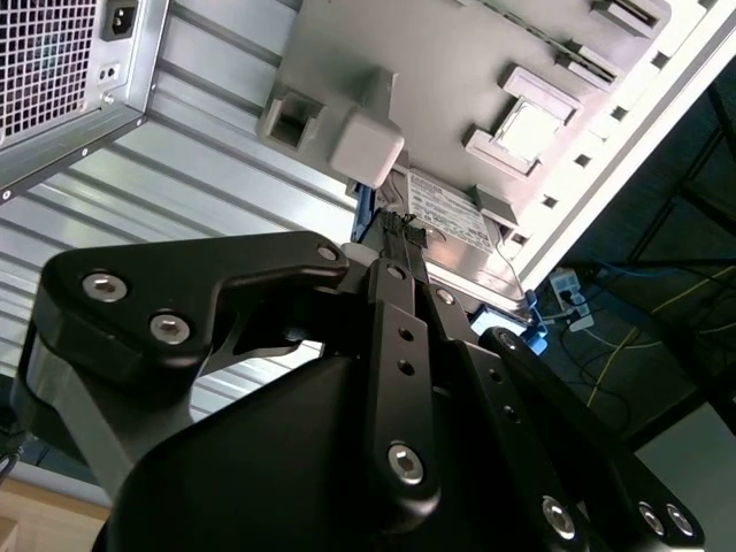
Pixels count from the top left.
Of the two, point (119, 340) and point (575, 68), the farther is point (575, 68).
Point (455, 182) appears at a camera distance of 35.6 cm.
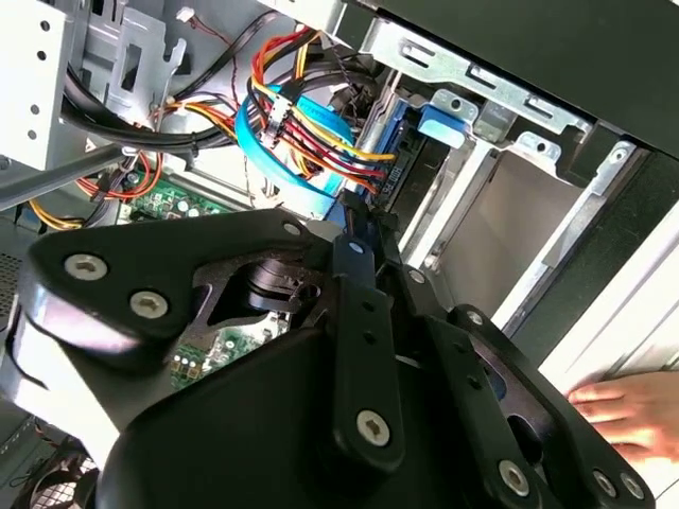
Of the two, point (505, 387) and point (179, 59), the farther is point (179, 59).
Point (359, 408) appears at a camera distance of 6.6 cm.
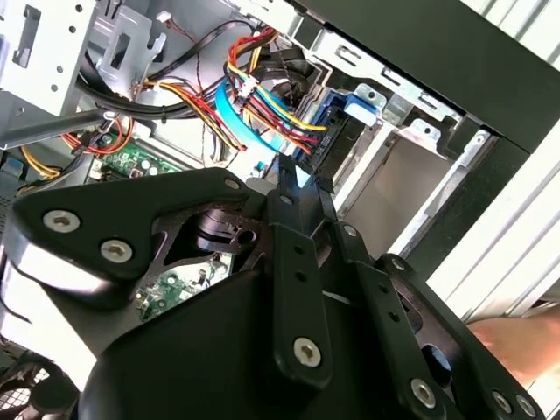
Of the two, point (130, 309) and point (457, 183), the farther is point (457, 183).
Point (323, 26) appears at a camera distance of 16.2 cm.
